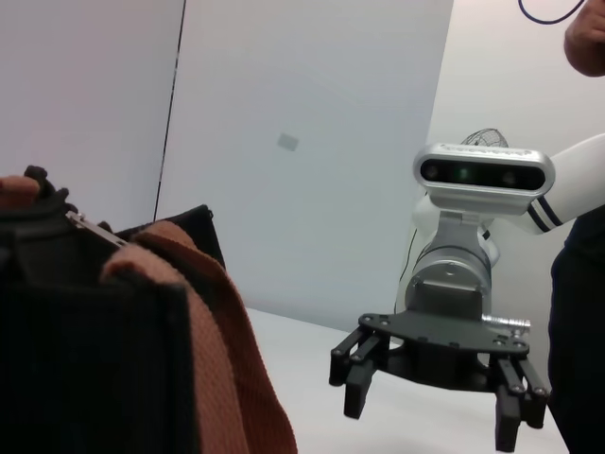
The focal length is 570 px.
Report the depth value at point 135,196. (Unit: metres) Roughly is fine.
0.89 m.
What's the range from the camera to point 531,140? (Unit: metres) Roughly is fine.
1.85 m.
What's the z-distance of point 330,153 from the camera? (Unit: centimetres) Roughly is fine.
87 cm.
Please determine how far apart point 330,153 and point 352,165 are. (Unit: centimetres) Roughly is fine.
4 cm.
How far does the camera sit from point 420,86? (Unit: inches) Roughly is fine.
33 in.
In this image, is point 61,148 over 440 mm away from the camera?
Yep.
